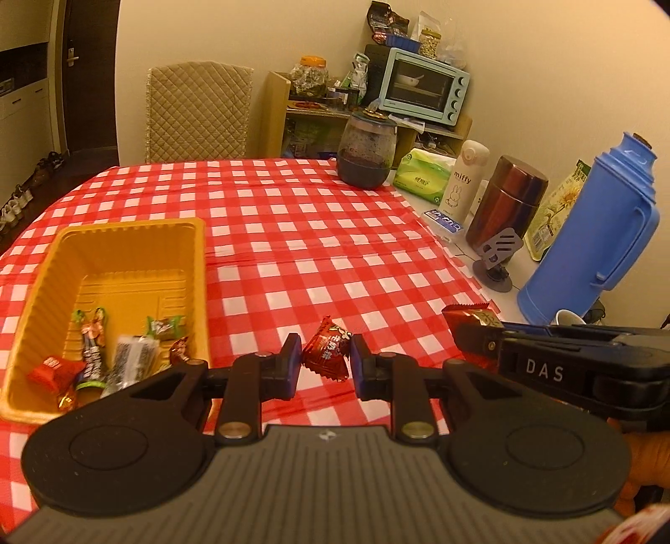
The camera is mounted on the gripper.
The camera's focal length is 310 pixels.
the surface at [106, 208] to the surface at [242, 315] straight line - 36.4 cm.
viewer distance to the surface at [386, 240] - 54.5 cm.
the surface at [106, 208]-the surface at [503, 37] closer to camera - The surface at [106, 208].
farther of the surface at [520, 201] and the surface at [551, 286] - The surface at [520, 201].
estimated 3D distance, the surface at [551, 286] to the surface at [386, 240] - 30.3 cm.
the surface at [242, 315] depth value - 36.5 cm.
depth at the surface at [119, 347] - 26.7 cm.
